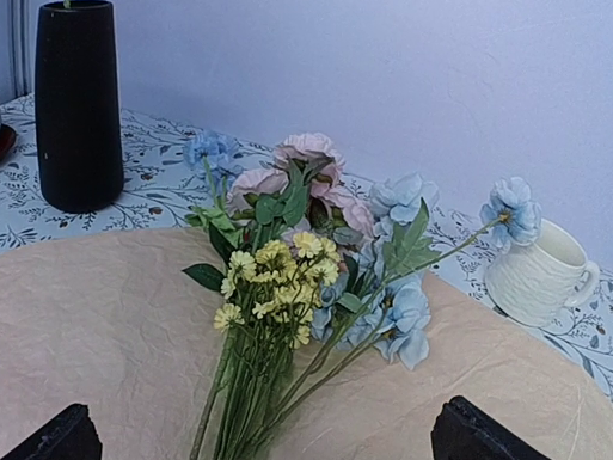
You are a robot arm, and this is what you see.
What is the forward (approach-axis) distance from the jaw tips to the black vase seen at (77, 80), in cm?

Close to 29 centimetres.

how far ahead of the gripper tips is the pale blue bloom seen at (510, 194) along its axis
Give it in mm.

The pale blue bloom seen at (510, 194) is 224 millimetres ahead.

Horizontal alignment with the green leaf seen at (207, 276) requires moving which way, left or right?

Going by the photo, left.

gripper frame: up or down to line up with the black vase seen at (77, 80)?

In the gripper's frame, the vertical direction toward the black vase seen at (77, 80) is up.

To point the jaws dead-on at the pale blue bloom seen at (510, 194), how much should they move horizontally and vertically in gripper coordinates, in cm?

The in-plane displacement from the gripper axis to the pale blue bloom seen at (510, 194) amounts to 22 centimetres right and 2 centimetres down.

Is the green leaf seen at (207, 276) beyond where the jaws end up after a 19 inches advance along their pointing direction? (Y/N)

N

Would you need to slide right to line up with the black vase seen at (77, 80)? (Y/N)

N

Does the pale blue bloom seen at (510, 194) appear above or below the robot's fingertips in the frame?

In the frame, the pale blue bloom seen at (510, 194) is above the robot's fingertips.

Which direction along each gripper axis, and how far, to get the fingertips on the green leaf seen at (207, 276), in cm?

Measured from the fingertips in the tool frame, the green leaf seen at (207, 276) lies 4 centimetres left, 8 centimetres down and 20 centimetres forward.

